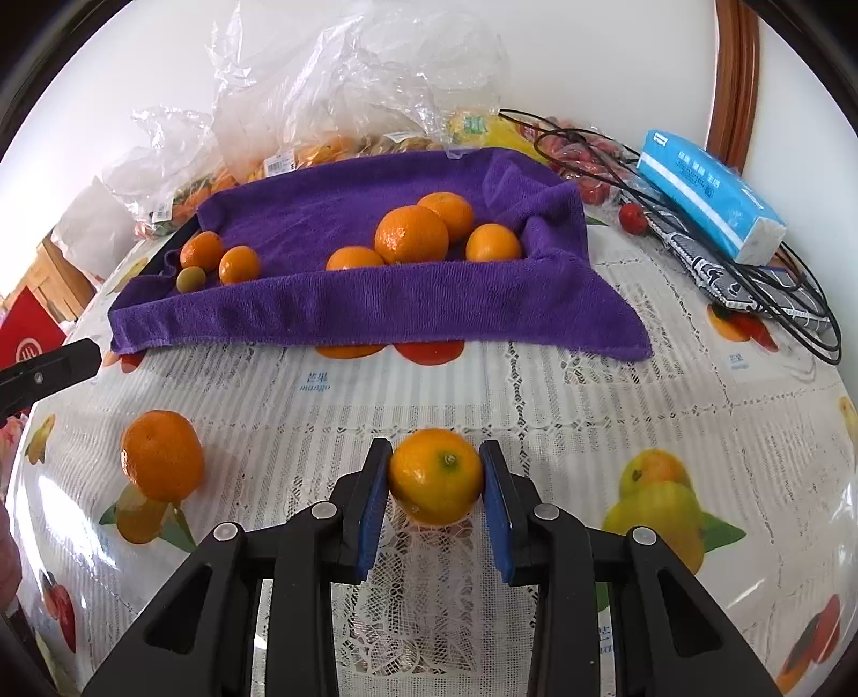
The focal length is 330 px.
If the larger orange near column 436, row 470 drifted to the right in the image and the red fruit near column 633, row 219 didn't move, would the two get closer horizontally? yes
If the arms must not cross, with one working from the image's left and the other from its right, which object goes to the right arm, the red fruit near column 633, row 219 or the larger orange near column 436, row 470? the red fruit
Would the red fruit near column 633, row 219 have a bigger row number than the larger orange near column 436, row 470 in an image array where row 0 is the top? no
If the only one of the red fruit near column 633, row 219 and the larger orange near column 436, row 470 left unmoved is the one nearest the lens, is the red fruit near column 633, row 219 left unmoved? no
